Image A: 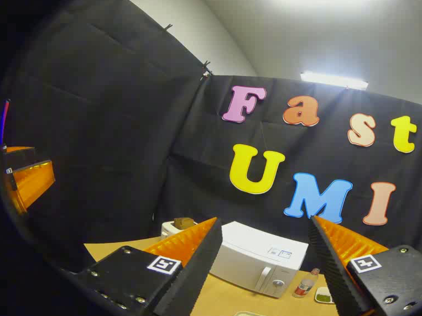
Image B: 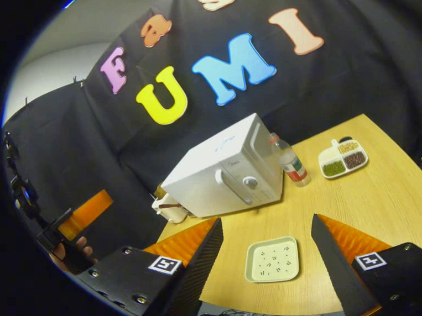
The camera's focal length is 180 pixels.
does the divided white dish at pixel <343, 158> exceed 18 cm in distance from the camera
yes

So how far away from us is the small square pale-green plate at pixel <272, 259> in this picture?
36.6 cm

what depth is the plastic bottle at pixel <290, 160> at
46.7 cm

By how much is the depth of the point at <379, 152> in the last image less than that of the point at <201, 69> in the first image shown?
98.3 cm

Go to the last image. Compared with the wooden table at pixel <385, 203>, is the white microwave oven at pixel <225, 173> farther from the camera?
yes

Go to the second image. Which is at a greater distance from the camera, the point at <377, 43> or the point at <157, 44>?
the point at <157, 44>

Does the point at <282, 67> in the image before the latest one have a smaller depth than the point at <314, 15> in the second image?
no

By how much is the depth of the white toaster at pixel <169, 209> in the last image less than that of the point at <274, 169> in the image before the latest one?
13.3 cm

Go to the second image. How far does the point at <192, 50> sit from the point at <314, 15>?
64.6 cm

